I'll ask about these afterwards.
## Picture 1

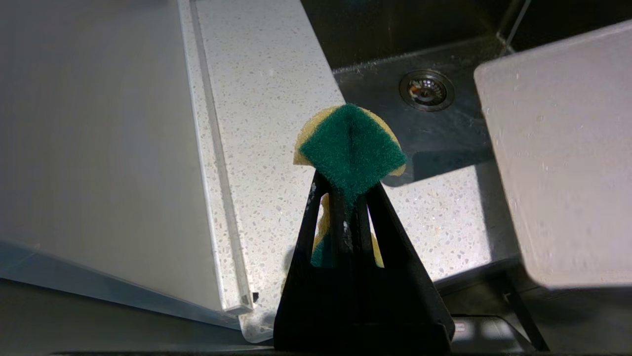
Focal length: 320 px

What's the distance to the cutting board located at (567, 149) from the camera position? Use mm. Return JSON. {"result_mm": 268}
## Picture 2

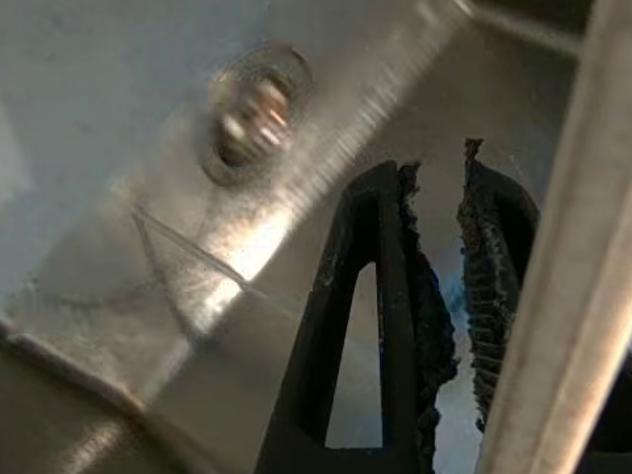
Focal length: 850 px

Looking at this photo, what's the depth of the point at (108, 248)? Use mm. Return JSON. {"result_mm": 598}
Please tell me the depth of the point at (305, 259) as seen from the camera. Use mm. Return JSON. {"result_mm": 709}
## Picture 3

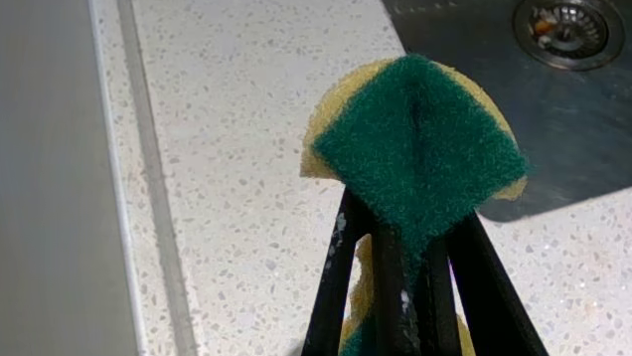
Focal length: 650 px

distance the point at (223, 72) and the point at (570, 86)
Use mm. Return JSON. {"result_mm": 412}
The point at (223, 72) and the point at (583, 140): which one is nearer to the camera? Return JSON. {"result": "point at (223, 72)"}
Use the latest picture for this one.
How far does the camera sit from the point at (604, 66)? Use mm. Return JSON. {"result_mm": 668}
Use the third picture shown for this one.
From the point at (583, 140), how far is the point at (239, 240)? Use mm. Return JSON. {"result_mm": 422}
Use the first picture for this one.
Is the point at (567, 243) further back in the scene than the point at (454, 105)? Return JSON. {"result": false}
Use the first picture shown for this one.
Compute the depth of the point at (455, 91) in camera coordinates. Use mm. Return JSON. {"result_mm": 696}
